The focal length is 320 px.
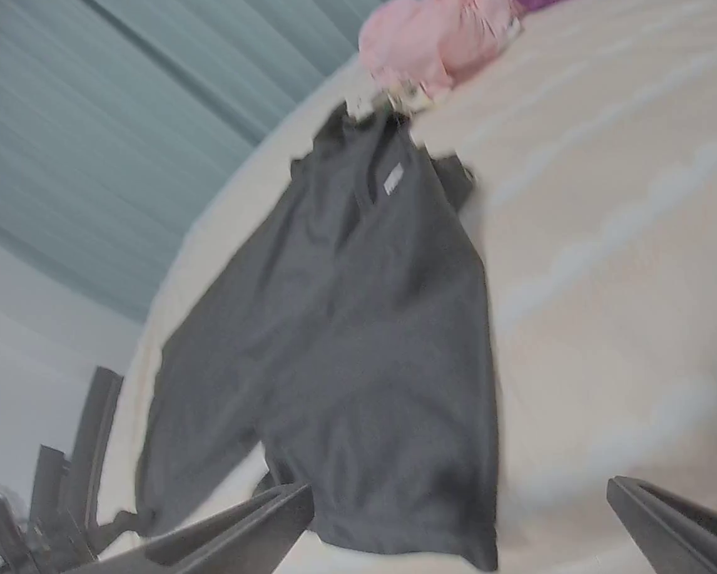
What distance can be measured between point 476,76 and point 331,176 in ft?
0.628

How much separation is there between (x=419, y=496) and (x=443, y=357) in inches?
2.37

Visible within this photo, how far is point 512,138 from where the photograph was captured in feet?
0.653

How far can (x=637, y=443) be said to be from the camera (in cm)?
7.2

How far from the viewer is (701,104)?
0.332ft

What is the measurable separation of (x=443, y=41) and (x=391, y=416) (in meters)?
0.329

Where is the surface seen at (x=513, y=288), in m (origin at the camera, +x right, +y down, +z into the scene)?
(0.070, 0.000, 0.137)

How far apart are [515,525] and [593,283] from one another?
0.103m

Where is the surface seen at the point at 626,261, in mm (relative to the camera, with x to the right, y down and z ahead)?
(106, -14, 102)

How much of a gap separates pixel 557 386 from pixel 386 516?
0.092m

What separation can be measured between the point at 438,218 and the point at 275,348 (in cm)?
17.0

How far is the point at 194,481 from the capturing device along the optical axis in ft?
0.911

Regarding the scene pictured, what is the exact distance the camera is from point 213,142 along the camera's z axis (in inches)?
64.07

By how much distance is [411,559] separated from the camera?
0.381ft

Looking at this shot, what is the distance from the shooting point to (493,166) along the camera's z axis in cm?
19.6

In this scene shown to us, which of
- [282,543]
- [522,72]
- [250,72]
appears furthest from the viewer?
[250,72]

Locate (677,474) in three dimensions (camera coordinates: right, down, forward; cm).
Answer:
(9.7, 5.9, 5.8)

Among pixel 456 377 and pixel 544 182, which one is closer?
pixel 456 377

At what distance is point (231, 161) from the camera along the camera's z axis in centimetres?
170.8

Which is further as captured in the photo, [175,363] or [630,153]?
[175,363]

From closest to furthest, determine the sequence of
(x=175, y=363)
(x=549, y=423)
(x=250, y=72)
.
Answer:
(x=549, y=423)
(x=175, y=363)
(x=250, y=72)

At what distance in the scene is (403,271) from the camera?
181 mm

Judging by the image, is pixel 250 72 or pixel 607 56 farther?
pixel 250 72
